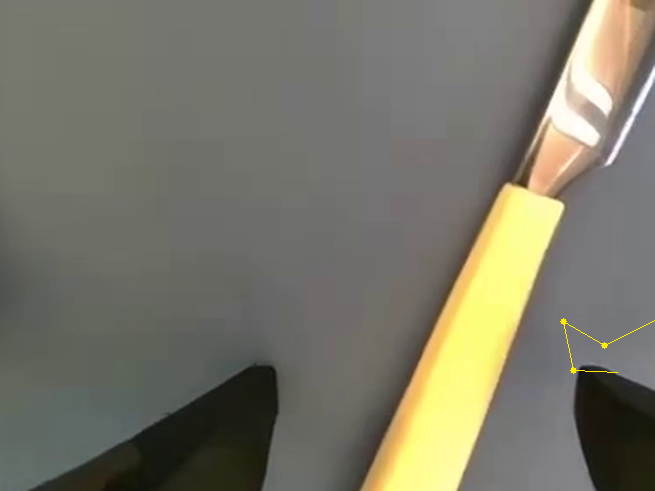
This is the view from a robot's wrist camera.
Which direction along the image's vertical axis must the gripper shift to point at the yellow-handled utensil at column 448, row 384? Up.
